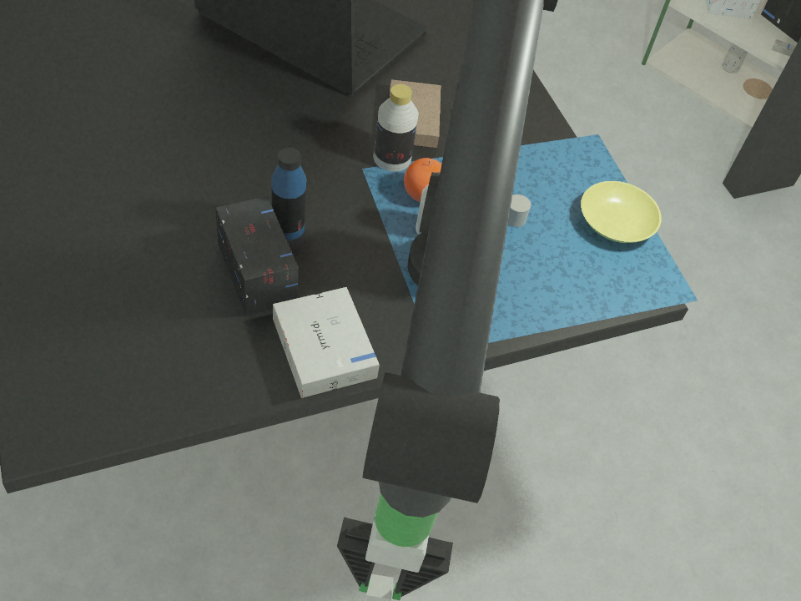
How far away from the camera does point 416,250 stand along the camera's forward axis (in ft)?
4.27

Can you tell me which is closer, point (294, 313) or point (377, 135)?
point (294, 313)

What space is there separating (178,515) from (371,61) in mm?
929

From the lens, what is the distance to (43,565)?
1743 mm

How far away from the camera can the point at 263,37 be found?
61.06 inches

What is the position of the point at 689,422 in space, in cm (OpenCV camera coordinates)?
(63.2, 26.7, 207.9)

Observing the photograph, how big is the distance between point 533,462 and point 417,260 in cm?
83.0

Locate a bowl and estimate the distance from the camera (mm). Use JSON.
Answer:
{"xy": [621, 211], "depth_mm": 1432}

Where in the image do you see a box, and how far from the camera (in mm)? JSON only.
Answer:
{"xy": [256, 255], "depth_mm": 1215}

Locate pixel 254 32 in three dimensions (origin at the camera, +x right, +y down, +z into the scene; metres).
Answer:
(-0.240, -0.438, 1.558)

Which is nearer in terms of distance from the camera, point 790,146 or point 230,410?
point 230,410

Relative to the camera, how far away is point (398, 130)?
4.499ft

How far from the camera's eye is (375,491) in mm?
1902

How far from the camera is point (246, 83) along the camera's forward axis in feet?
4.99

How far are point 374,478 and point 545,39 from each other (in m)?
2.38

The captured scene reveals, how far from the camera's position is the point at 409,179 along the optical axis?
1370mm

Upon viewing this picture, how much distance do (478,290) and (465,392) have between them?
0.261 ft

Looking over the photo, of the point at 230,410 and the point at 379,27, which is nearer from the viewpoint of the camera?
the point at 230,410

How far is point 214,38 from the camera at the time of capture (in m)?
1.58
